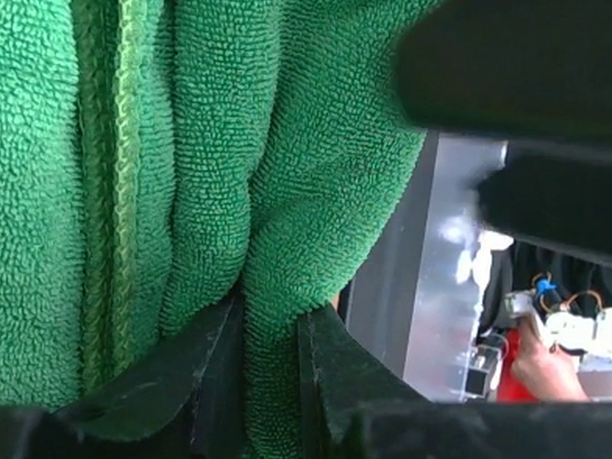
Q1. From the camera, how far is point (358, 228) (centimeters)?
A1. I'd estimate 12.2 cm.

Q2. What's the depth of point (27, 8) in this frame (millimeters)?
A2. It's about 89 mm away.

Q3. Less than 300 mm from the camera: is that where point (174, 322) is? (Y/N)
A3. Y

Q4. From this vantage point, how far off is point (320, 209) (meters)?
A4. It's 0.121 m away.

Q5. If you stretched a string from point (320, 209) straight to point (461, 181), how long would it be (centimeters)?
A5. roughly 39.0 cm

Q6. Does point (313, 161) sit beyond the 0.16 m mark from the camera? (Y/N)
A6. N

